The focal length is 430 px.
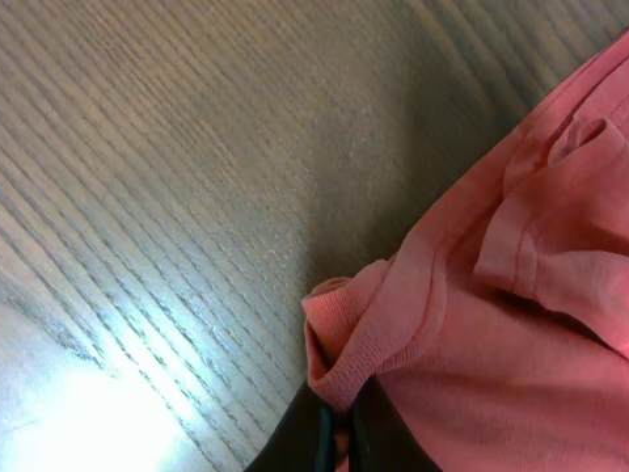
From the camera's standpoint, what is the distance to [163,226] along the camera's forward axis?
16.6cm

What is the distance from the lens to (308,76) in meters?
0.173

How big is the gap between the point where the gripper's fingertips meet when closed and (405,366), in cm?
6.9

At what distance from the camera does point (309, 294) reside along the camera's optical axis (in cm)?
16.8

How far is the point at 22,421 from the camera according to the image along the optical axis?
6.33 inches

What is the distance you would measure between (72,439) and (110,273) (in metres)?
0.063

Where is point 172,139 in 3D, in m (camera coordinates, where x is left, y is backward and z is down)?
(0.055, -0.168, -0.037)

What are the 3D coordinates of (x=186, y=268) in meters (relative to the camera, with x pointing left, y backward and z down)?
(0.049, -0.167, 0.012)

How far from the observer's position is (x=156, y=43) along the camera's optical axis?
168 mm

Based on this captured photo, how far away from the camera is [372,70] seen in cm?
17.5

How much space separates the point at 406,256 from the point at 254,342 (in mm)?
68

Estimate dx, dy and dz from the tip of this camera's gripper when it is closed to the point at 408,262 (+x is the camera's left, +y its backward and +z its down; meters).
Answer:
(-0.031, -0.068, -0.023)

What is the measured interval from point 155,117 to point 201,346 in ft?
0.295

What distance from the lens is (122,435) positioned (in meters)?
0.163

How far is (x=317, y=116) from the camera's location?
0.173 metres

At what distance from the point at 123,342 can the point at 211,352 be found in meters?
0.032

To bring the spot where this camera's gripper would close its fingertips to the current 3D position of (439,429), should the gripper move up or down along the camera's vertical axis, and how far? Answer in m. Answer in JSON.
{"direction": "down", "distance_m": 0.039}

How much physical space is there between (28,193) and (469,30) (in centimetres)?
18.8

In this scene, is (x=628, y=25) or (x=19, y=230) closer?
(x=19, y=230)

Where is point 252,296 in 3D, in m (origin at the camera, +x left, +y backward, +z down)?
(0.024, -0.168, 0.024)

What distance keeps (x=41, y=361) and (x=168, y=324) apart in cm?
4.7

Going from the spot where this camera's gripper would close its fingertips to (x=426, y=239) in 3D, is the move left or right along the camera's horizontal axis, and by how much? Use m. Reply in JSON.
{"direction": "right", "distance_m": 0.040}

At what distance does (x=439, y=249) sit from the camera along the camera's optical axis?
0.168 metres

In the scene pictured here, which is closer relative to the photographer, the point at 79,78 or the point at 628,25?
the point at 79,78
